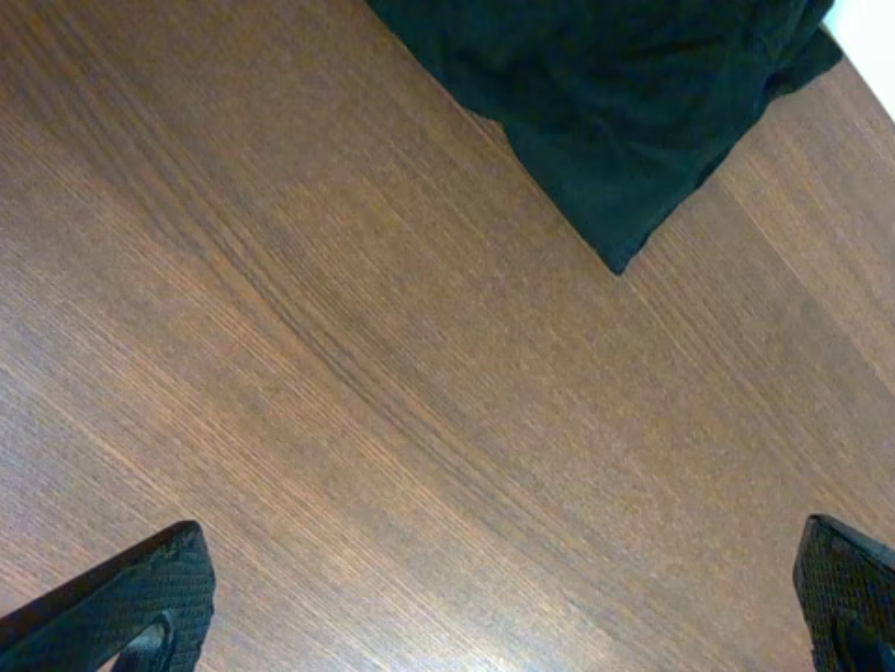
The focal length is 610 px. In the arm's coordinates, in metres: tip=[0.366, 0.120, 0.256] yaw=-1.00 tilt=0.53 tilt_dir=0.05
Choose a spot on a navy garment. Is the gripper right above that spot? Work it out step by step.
Navy garment: at (625, 84)
Spot straight below the gripper: (377, 394)
Gap right in the picture ≈ 0.134 m
Gap up in the picture ≈ 0.179 m
Picture right, in the arm's axes = (cos(yaw), sin(yaw)) = (cos(-1.00), sin(-1.00)) = (0.540, -0.841)
Picture up, in the arm's axes = (-sin(yaw), cos(yaw)) = (0.841, 0.540)
Move = gap right × picture right + gap up × picture up = 0.134 × (0.540, -0.841) + 0.179 × (0.841, 0.540) = (0.223, -0.016) m
Goal = tip + move = (0.366, 0.120) + (0.223, -0.016) = (0.589, 0.104) m
Distance to move = √(0.223² + (-0.016)²) = 0.224 m
Lined up (within 0.02 m)? 0.224 ≥ 0.02, so no
